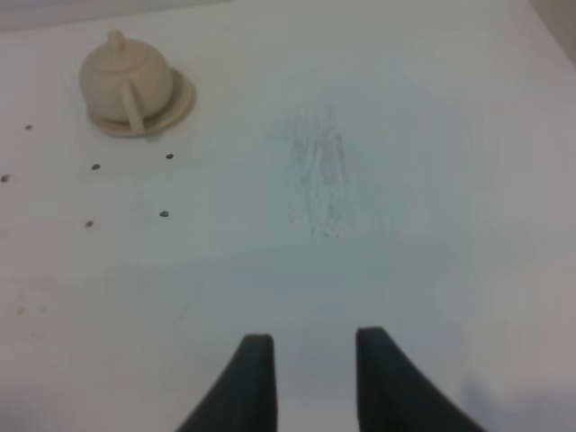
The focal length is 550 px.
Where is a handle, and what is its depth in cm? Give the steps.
Location: (127, 94)
Opposite edges: (122, 81), (139, 133)
Size in the image = √((139 - 122)² + (133 - 81)²) = 55 px
True size ≈ 5.0 cm
Depth = focal length · true size / size in the image = 550 · 5.0 / 55 = 50.0 cm
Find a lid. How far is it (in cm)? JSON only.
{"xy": [121, 54], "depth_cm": 51.1}
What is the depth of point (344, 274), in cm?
42.6
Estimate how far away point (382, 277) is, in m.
0.421
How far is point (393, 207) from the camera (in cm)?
46.2
